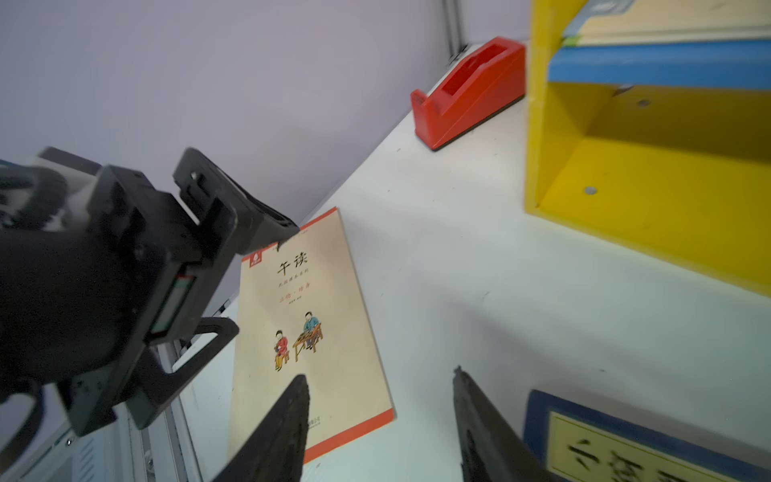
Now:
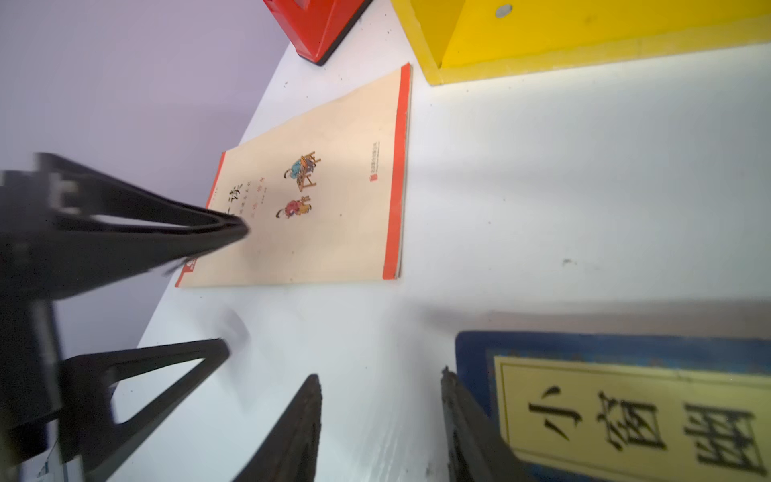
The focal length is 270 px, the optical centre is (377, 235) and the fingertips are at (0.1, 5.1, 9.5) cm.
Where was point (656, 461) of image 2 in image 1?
out of view
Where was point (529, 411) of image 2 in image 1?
[567, 449]
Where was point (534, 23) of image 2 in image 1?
[610, 209]
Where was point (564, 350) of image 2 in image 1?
[596, 421]
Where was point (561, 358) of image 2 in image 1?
[593, 425]
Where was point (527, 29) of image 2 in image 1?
[604, 211]
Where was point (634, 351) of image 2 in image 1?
[638, 434]
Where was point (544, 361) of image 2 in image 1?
[582, 423]
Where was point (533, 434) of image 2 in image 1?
[568, 463]
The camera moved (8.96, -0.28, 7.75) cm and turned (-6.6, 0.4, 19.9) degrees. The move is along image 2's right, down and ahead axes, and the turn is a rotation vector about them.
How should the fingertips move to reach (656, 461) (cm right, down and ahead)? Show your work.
Same point in image 1: out of view, so can't triangulate
Estimated depth ~ 7.6 cm
Right of the camera ~ 7.9 cm
Down from the camera ~ 6.0 cm
Offset = (right, down, depth) - fingertips = (7.9, 6.0, 7.6) - (0.1, 5.1, 9.5) = (7.8, 0.9, -1.9) cm
Is that point where the fingertips would close? no
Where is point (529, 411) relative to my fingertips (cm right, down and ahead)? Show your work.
Same point in image 1: (567, 449)
Lens distortion: small, but non-square pixels can throw off triangulation
Estimated depth ~ 9.2 cm
Right of the camera ~ 5.2 cm
Down from the camera ~ 5.6 cm
Offset = (right, down, depth) - fingertips = (5.2, 5.6, 9.2) - (0.1, 5.1, 9.5) = (5.1, 0.5, -0.3) cm
Is that point where the fingertips would close? no
